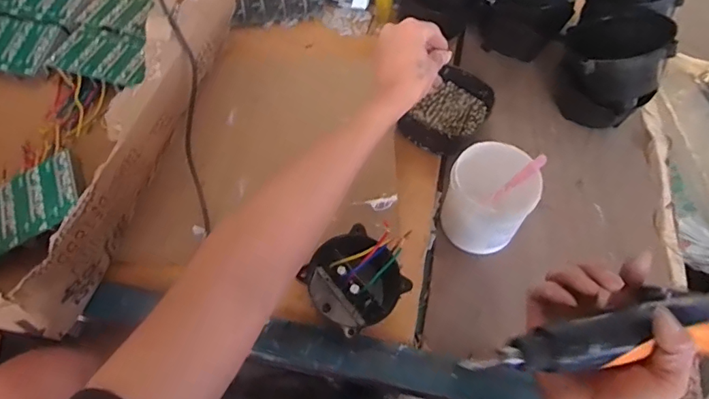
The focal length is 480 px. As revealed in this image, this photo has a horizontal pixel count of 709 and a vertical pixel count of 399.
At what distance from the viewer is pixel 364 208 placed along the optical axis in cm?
59.6

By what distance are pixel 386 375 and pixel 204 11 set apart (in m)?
0.483

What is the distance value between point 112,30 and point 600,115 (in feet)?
2.166

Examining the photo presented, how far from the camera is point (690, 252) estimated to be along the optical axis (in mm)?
1268

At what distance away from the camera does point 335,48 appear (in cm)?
76.0

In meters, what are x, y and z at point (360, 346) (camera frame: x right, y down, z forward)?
(0.007, 0.158, 0.518)

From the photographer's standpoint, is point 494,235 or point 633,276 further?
point 494,235

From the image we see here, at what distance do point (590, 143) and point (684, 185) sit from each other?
0.776 metres

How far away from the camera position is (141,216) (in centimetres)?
57.8

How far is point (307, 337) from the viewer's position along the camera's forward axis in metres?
0.520

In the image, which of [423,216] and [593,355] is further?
[423,216]

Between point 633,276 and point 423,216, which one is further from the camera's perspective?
point 423,216

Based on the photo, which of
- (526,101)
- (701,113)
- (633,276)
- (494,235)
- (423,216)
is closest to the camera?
(633,276)

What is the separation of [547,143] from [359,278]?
1.176 feet

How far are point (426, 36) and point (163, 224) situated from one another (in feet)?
1.261

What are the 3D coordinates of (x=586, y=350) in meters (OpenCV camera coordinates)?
(0.161, 0.105, 0.333)

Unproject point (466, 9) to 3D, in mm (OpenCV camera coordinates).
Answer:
(180, -306, 771)

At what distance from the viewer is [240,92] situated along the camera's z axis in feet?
2.203

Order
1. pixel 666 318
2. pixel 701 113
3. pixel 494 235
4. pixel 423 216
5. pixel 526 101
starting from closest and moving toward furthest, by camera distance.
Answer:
pixel 666 318
pixel 494 235
pixel 423 216
pixel 526 101
pixel 701 113

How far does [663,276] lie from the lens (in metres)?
0.597

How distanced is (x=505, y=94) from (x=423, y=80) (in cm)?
26.4

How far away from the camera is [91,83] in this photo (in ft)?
1.974

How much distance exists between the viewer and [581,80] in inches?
24.23
